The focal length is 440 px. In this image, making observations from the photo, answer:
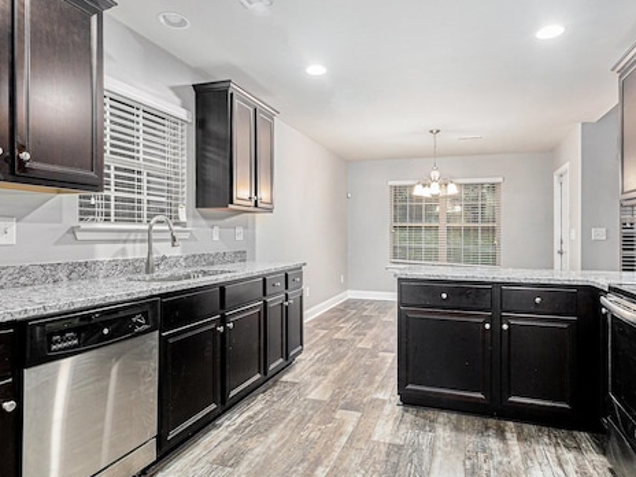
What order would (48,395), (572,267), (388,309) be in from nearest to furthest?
(48,395) → (572,267) → (388,309)

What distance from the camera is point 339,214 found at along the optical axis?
751 cm

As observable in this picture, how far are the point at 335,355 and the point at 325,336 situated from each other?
0.80 metres

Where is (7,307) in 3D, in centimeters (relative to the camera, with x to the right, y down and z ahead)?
(-110, 25, 160)

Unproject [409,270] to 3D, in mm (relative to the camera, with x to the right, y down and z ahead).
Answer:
(642, 226, 3052)

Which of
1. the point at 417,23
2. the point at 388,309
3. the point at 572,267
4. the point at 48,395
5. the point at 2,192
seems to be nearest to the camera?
the point at 48,395

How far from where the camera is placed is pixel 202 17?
2.73 m

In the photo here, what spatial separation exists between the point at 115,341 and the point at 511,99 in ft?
13.3

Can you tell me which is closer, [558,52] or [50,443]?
[50,443]

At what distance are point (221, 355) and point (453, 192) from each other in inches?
152

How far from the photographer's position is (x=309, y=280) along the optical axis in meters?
6.06

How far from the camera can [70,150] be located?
6.96ft

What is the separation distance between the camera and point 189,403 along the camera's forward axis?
250 cm

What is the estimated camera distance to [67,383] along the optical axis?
5.76 ft

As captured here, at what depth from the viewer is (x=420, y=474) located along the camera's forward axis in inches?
86.4

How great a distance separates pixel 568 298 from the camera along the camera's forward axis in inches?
102

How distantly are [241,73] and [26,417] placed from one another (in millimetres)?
2925

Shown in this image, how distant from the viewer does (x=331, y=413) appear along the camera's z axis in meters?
2.97

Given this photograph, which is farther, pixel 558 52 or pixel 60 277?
pixel 558 52

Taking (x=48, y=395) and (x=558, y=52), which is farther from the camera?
(x=558, y=52)

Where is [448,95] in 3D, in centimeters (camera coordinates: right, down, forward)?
(126, -137, 417)

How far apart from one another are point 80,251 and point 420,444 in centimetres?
224

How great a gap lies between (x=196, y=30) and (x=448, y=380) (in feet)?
9.30
